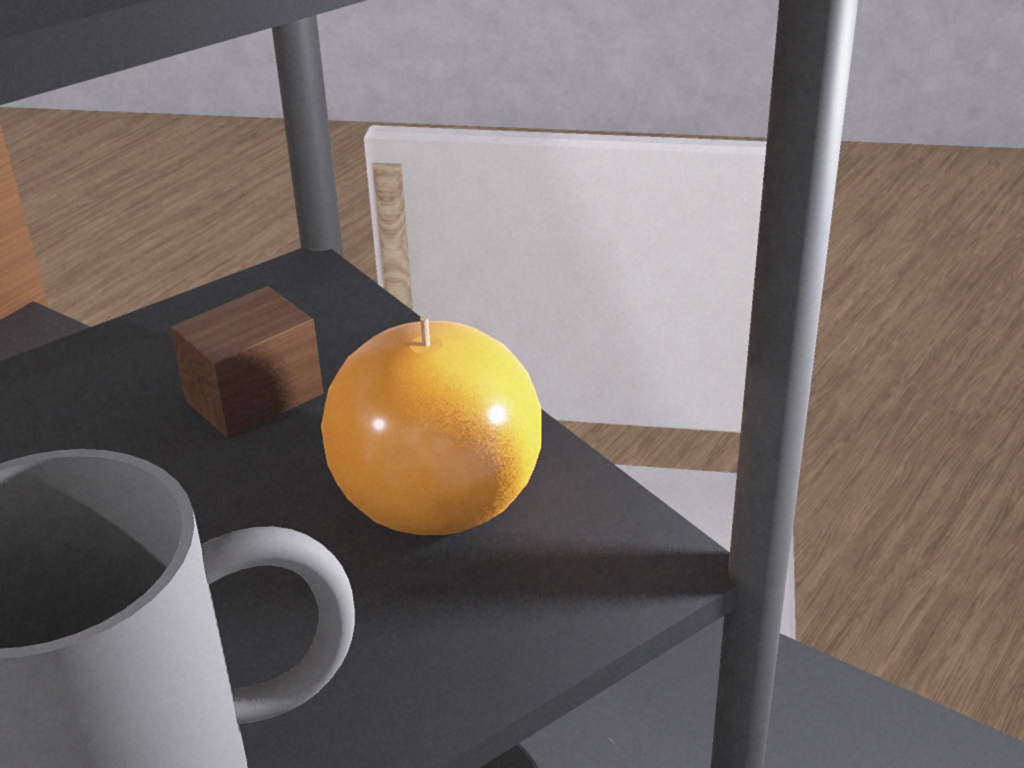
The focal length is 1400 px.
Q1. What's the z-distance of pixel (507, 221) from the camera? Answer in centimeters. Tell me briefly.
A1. The photo places pixel (507, 221) at a depth of 133.9 cm.

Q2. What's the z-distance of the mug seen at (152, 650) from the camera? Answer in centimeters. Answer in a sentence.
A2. The photo places the mug seen at (152, 650) at a depth of 32.8 cm.

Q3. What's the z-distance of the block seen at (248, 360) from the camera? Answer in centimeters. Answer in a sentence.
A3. The photo places the block seen at (248, 360) at a depth of 51.5 cm.

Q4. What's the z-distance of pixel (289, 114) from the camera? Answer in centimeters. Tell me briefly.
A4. The photo places pixel (289, 114) at a depth of 59.8 cm.

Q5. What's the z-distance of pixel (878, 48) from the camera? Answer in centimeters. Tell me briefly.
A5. The photo places pixel (878, 48) at a depth of 299.5 cm.

